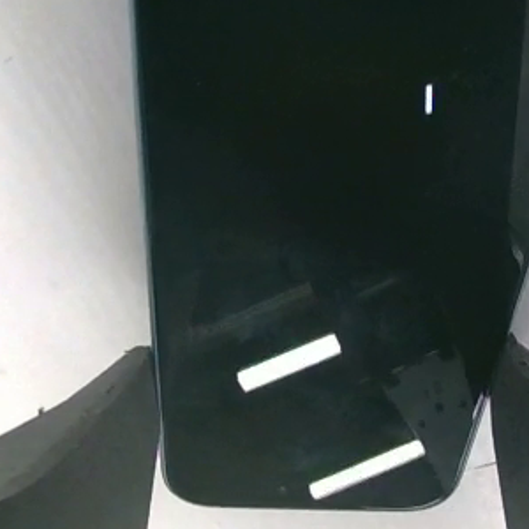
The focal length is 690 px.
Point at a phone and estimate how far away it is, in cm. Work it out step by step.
Location: (318, 180)
Edges: (145, 177), (510, 177)
Size in pixels = 510 - 145 = 365 px
Actual size ≈ 6.2 cm
Depth = focal length × actual size / size in pixels = 690 × 6.2 / 365 = 11.7 cm
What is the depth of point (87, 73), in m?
0.131
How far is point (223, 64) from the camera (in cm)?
10.7
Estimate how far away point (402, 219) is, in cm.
12.0
